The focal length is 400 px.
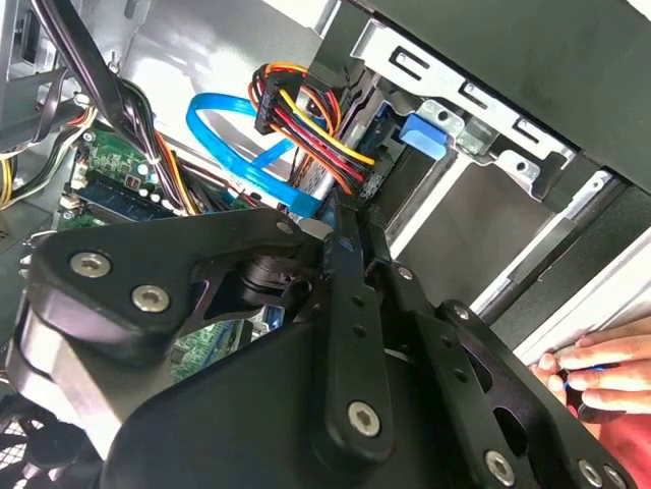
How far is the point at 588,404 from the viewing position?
0.371 metres

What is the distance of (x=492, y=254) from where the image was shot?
19.2 centimetres

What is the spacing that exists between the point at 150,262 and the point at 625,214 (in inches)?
6.01

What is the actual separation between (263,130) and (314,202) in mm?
34

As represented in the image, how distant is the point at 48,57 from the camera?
0.857 feet

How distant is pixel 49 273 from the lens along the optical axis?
66mm

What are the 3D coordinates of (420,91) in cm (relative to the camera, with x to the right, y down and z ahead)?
(3.0, -4.7, 12.6)

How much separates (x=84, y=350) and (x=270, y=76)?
0.376ft

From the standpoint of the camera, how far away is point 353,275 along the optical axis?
0.360ft

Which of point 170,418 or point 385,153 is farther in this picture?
point 385,153

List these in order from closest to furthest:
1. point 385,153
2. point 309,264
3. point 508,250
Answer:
1. point 309,264
2. point 385,153
3. point 508,250

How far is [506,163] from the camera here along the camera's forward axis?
0.147 m

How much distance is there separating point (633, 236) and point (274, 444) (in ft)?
0.484

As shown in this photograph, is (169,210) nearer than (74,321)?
No

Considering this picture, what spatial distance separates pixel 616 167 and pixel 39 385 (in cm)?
16.9

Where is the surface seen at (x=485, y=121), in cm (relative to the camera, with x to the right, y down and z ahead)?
(5.3, -3.9, 13.1)

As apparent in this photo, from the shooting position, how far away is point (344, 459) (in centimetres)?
6.1

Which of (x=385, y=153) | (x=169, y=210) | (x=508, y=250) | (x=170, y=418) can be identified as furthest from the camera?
(x=169, y=210)

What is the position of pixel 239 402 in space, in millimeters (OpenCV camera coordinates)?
(-14, 26, 66)

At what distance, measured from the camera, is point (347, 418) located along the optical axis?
0.064m

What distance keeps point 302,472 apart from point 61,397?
4.9 centimetres

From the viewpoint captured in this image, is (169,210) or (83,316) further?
(169,210)

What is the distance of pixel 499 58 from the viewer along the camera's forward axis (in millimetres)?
116
